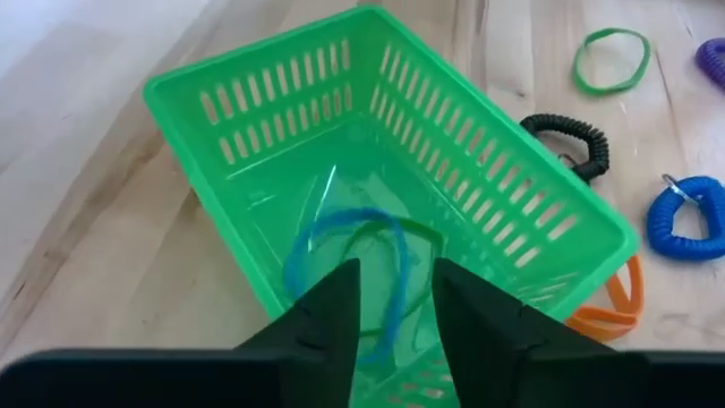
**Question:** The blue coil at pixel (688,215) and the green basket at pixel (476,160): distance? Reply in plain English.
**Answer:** The green basket at pixel (476,160) lies at a distance from the blue coil at pixel (688,215) of about 13.4 cm.

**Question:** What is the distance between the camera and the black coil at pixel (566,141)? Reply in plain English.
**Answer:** Relative to the camera, the black coil at pixel (566,141) sits at a depth of 21.6 cm.

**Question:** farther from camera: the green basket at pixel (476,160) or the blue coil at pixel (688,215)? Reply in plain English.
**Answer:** Between the green basket at pixel (476,160) and the blue coil at pixel (688,215), the object deeper in the scene is the blue coil.

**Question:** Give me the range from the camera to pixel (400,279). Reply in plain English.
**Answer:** The camera sees pixel (400,279) at a depth of 16.4 cm.

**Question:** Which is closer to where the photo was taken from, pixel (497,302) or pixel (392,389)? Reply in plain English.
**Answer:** In the depth comparison of pixel (497,302) and pixel (392,389), the closer one is pixel (497,302).

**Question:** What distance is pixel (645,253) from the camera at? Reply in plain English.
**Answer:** The distance from the camera to pixel (645,253) is 18.3 cm.

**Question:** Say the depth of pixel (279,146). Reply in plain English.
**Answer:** The camera depth at pixel (279,146) is 18.6 cm.

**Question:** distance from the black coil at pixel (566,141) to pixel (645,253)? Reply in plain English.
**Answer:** Taking depth into account, the black coil at pixel (566,141) and pixel (645,253) are 7.4 cm apart.

